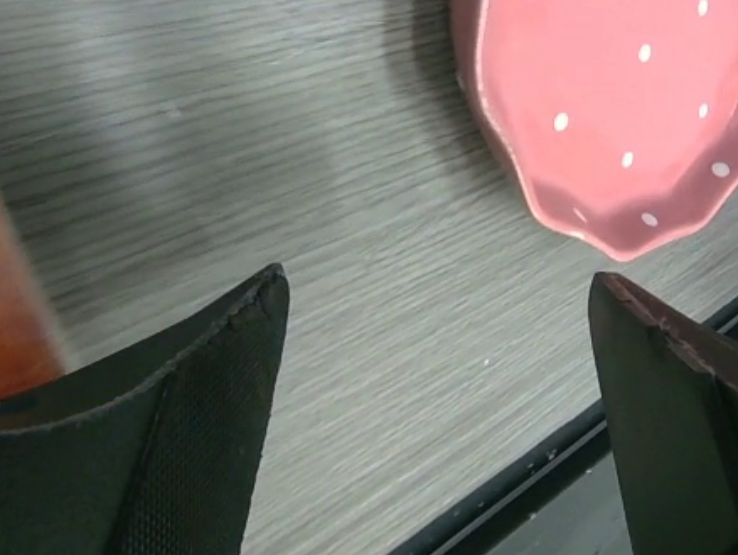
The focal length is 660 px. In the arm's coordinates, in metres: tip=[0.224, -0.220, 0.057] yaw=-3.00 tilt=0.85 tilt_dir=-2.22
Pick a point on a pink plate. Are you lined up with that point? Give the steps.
Pink plate: pixel (659, 12)
Spot straight below the gripper: (340, 227)
Error right in the picture ≈ 0.123 m
Error up in the picture ≈ 0.054 m
Picture right, in the arm's axes = (cos(yaw), sin(yaw)) = (cos(-3.00), sin(-3.00)) = (-0.990, -0.141)
Picture up, in the arm's axes = (-sin(yaw), cos(yaw)) = (0.141, -0.990)
Move = error right · picture right + error up · picture up = 0.123 · (-0.990, -0.141) + 0.054 · (0.141, -0.990) = (-0.114, -0.071) m
New position = tip + move = (0.224, -0.220) + (-0.114, -0.071) = (0.110, -0.291) m
Distance to move = √((-0.114)² + (-0.071)²) = 0.134 m
Lined up (within 0.02 m)? 0.134 ≥ 0.02, so no
